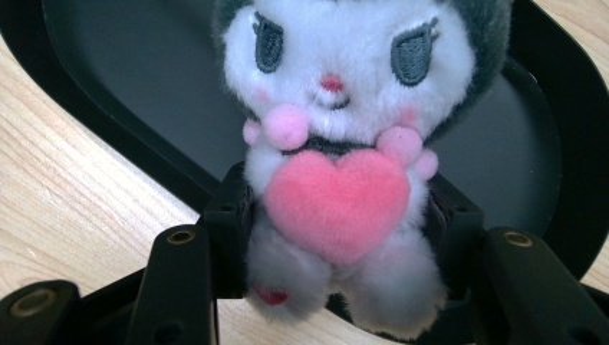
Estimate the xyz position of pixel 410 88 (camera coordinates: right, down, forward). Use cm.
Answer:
(2.4, -1.9, 6.9)

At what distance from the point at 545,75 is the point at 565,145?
36 mm

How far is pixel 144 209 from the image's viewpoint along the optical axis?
160 millimetres

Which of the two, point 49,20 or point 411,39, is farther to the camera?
point 49,20

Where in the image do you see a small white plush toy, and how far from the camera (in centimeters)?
[333,144], 7.5 centimeters

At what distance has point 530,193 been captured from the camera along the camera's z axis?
15.9 centimetres

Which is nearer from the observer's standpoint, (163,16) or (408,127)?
(408,127)

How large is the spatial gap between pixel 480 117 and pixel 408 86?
0.112m

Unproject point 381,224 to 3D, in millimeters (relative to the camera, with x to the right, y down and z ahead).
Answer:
(18, 12, 72)

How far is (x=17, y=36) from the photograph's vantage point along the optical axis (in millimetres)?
134

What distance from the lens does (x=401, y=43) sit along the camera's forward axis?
0.066 metres

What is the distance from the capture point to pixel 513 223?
160 mm

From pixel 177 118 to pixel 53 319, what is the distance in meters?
0.121

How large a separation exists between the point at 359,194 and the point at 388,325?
0.031 metres

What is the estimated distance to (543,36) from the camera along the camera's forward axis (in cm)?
13.6

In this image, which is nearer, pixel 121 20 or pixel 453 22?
pixel 453 22

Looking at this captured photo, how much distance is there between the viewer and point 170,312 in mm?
51

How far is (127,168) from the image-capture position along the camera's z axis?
0.522 ft
